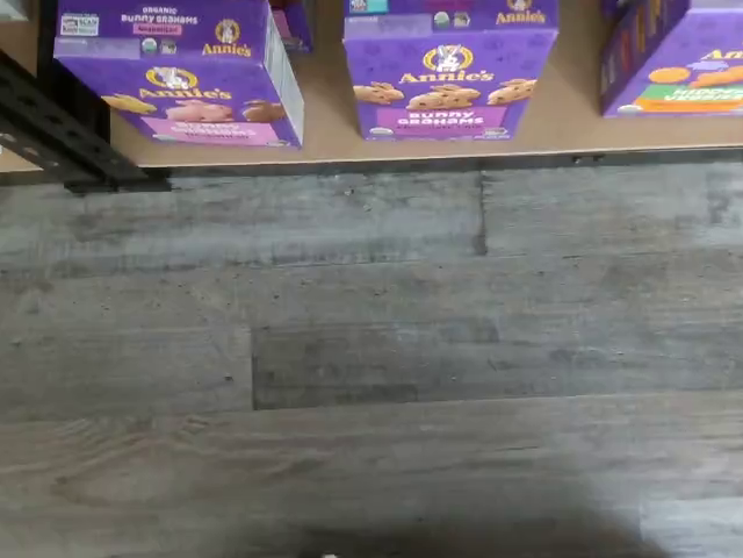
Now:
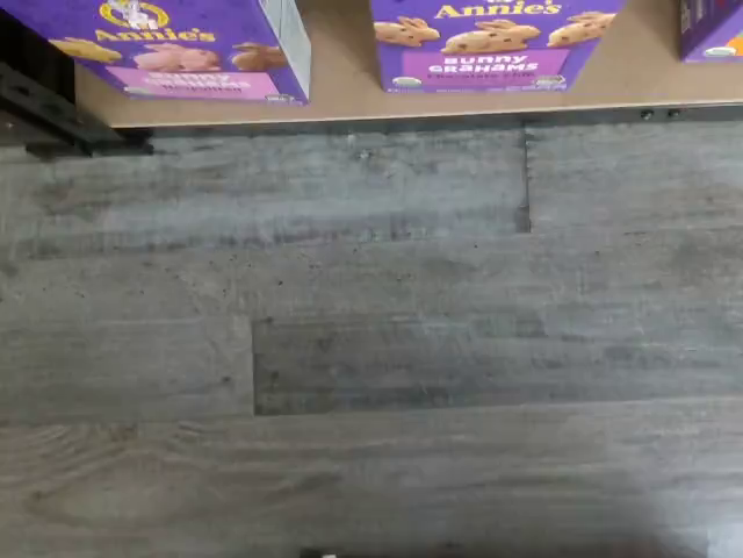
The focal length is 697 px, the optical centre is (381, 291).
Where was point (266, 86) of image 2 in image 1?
[268, 134]
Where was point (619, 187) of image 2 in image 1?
[558, 219]
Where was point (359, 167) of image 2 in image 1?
[343, 202]
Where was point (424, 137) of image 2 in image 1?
[397, 177]
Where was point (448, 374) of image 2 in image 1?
[418, 374]
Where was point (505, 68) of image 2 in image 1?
[458, 121]
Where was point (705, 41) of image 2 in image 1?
[615, 100]
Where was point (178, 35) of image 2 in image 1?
[203, 93]
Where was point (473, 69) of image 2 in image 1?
[432, 122]
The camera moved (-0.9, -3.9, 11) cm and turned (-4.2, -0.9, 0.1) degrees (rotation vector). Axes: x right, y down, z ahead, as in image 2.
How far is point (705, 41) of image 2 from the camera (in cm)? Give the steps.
Same point in image 1: (615, 100)
Lens distortion: small
With the camera's turn undone = (615, 100) rotated by (4.2, 0.9, -0.1) degrees = (633, 42)
Shift in x = 633 − 705 = -72 px
Pixels from centre = 633 − 381 = 252 px
Depth = (focal length × move right − pixels from centre × move ahead) / shift = (697 × (-0.9) − 252 × 11) / (-72) = (-627.3 − 2772) / (-72) = -3399.3 / (-72) = 47.2 cm
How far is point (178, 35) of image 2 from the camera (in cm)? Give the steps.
Same point in image 1: (203, 93)
Lens distortion: small
With the camera's turn undone = (203, 93) rotated by (4.2, 0.9, -0.1) degrees = (210, 38)
Shift in x = 210 − 178 = 32 px
Pixels from centre = 210 − 381 = -171 px
Depth = (focal length × move right − pixels from centre × move ahead) / shift = (697 × (-0.9) − (-171) × 11) / 32 = (-627.3 − (-1881)) / 32 = 1253.7 / 32 = 39.2 cm
